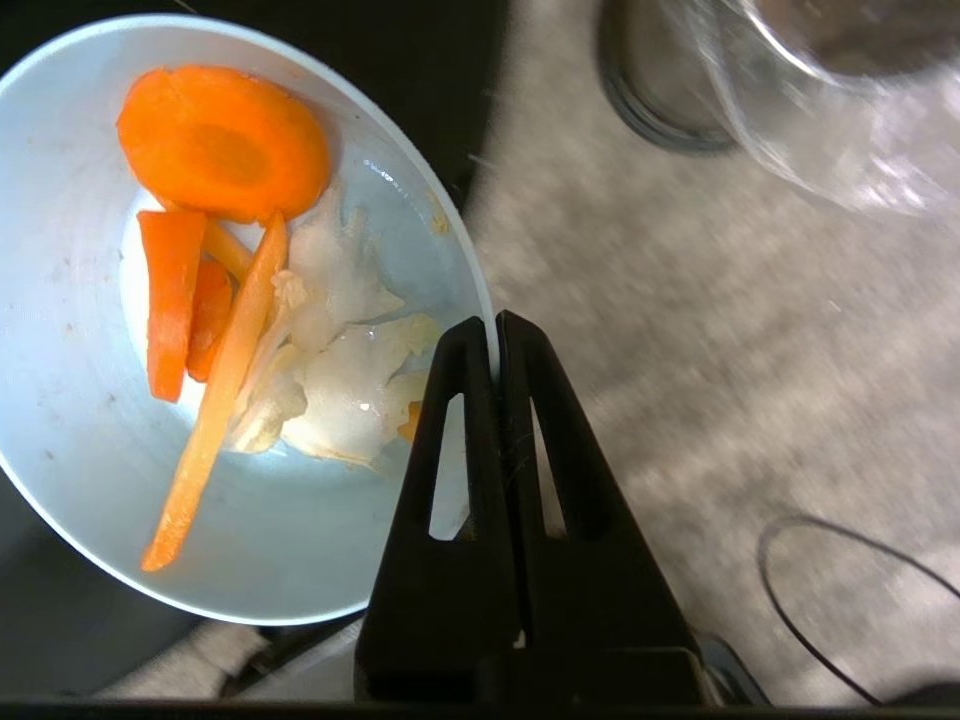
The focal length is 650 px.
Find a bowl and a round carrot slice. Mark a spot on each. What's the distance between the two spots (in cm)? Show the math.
Bowl: at (39, 261), depth ≈ 15.6 cm
Round carrot slice: at (225, 148), depth ≈ 13.9 cm
Offset in the image plane ≈ 5.6 cm
Depth offset = 15.6 - 13.9 = 1.7 cm
Straight-line distance = √(offset in the image plane² + depth offset²) = √(5.6² + 1.7²) = 5.9 cm
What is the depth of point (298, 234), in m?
0.15
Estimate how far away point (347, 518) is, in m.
0.16
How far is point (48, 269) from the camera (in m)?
0.16
